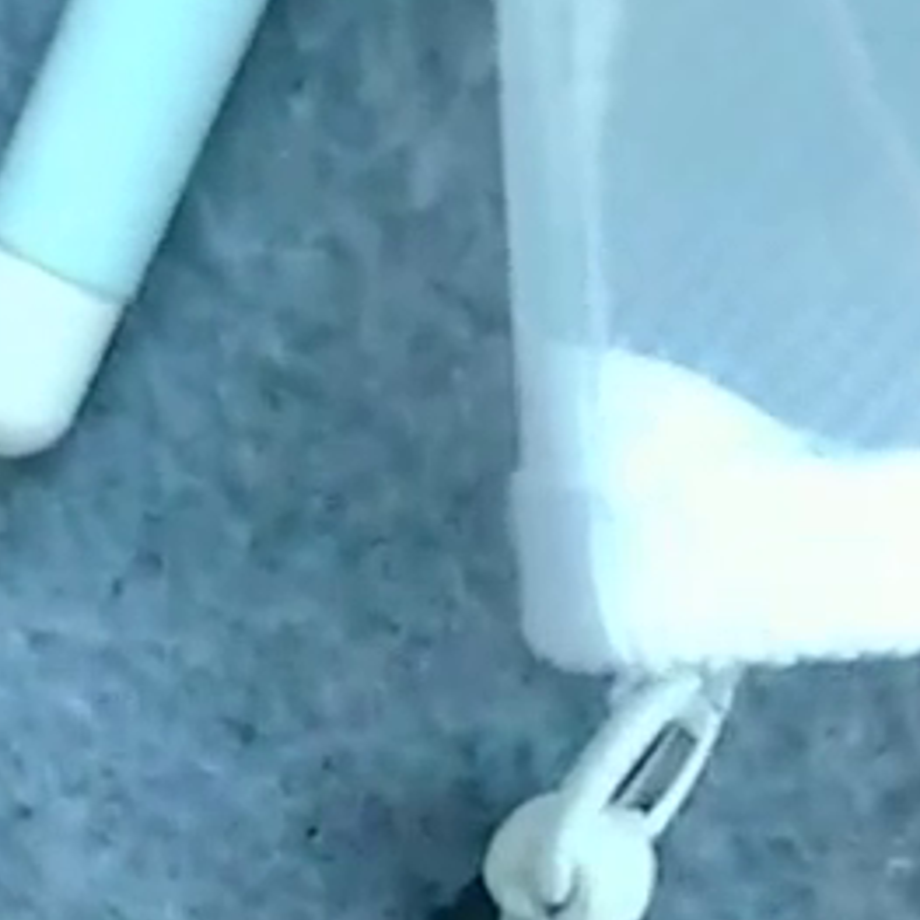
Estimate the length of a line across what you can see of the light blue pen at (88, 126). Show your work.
True span ≈ 1.2 cm
Opposite edges: (28, 100), (192, 172)
Span in the image = √((192 - 28)² + (172 - 100)²) = 179 px
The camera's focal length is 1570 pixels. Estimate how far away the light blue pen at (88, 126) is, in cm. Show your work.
Depth = focal length · true span / span in the image = 1570 · 1.2 / 179 = 10.5 cm
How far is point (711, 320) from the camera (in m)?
0.12
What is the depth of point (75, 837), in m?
0.13
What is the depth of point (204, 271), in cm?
12.4
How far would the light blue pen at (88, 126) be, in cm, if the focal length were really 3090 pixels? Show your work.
Depth = focal length · true span / span in the image = 3090 · 1.2 / 179 = 20.7 cm
